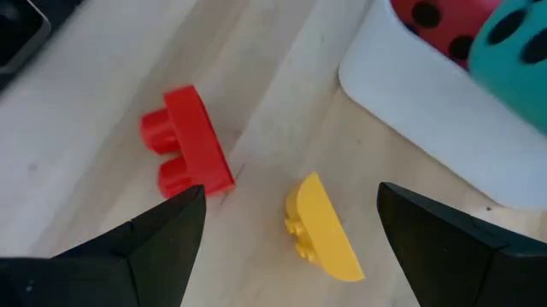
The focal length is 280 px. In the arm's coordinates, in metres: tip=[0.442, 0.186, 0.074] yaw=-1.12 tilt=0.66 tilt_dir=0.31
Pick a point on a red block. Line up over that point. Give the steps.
Red block: at (184, 145)
Spot straight below the gripper: (275, 213)
Offset right in the image ≈ -0.054 m
Offset up in the image ≈ 0.033 m
Image right, in the arm's axes = (cos(yaw), sin(yaw)) = (cos(-1.12), sin(-1.12)) = (0.436, -0.900)
Image up, in the arm's axes = (-sin(yaw), cos(yaw)) = (0.900, 0.436)
Move = offset right × image right + offset up × image up = -0.054 × (0.436, -0.900) + 0.033 × (0.900, 0.436) = (0.006, 0.063) m
Target = tip + move = (0.442, 0.186) + (0.006, 0.063) = (0.448, 0.249) m
Distance to move = √(0.006² + 0.063²) = 0.063 m
Lined up already (within 0.02 m)? 0.063 ≥ 0.02, so no
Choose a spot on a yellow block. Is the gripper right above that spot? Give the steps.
Yellow block: at (320, 229)
Spot straight below the gripper: (275, 213)
Offset right in the image ≈ 0.022 m
Offset up in the image ≈ -0.010 m
Image right, in the arm's axes = (cos(yaw), sin(yaw)) = (cos(-1.12), sin(-1.12)) = (0.436, -0.900)
Image up, in the arm's axes = (-sin(yaw), cos(yaw)) = (0.900, 0.436)
Move = offset right × image right + offset up × image up = 0.022 × (0.436, -0.900) + (-0.010) × (0.900, 0.436) = (0.001, -0.024) m
Target = tip + move = (0.442, 0.186) + (0.001, -0.024) = (0.443, 0.162) m
Distance to move = √(0.001² + (-0.024)²) = 0.024 m
Lined up (within 0.02 m)? 0.024 ≥ 0.02, so no
